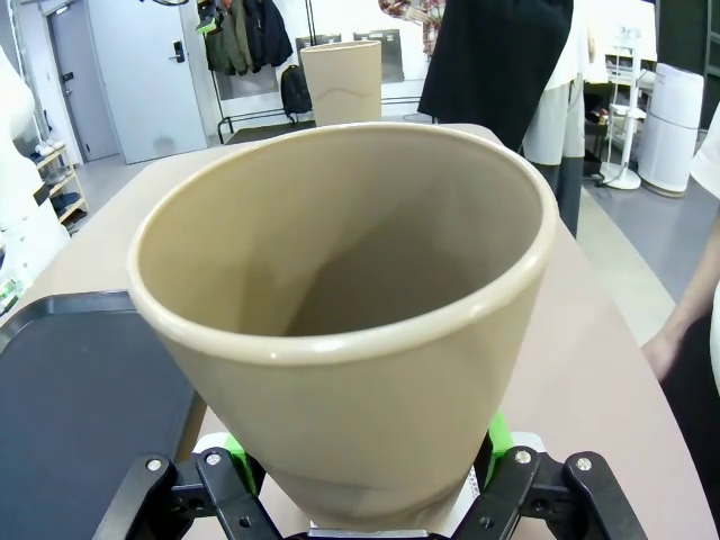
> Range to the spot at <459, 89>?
The image puts the spot at <459, 89> at a depth of 123.4 centimetres.
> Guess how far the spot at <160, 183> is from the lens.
The range from the camera to the spot at <160, 183> is 55.1 centimetres.
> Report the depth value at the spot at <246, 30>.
In this image, the depth of the spot at <246, 30> is roughly 292.3 centimetres.
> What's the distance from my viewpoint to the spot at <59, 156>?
The z-distance from the camera to the spot at <59, 156> is 268.0 centimetres.
